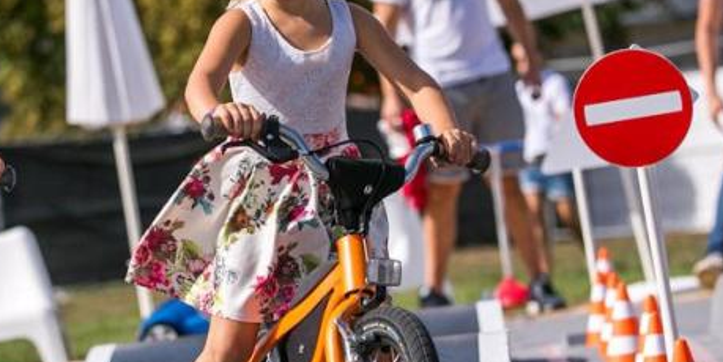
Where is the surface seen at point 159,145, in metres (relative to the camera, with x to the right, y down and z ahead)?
(-2.14, -0.38, 37.20)

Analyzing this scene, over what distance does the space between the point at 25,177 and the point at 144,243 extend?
27.4 metres

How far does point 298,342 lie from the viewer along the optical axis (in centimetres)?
915

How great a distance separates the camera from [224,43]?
936 centimetres

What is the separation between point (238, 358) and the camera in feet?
30.5

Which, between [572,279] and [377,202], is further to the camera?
[572,279]

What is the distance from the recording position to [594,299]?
1658cm

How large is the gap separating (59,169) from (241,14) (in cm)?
2748

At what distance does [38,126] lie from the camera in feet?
192

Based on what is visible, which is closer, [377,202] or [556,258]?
[377,202]

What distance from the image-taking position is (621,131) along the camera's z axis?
1027 centimetres

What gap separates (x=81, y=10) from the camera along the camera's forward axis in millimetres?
20277

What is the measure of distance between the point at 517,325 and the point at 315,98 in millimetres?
9260

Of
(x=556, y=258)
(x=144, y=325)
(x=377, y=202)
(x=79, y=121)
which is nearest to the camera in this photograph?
(x=377, y=202)

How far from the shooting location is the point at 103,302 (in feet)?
110

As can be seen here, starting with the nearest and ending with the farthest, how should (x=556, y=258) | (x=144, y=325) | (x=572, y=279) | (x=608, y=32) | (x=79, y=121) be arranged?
1. (x=144, y=325)
2. (x=79, y=121)
3. (x=572, y=279)
4. (x=556, y=258)
5. (x=608, y=32)

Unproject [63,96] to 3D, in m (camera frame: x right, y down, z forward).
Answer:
(-4.87, -1.38, 57.14)

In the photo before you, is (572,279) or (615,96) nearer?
(615,96)

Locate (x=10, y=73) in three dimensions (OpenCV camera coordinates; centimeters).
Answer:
(-598, -184, 5952)

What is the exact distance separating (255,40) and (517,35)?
27.3 feet

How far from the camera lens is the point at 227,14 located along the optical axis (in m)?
9.42

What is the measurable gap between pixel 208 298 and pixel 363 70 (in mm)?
37660

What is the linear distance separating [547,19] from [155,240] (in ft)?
127
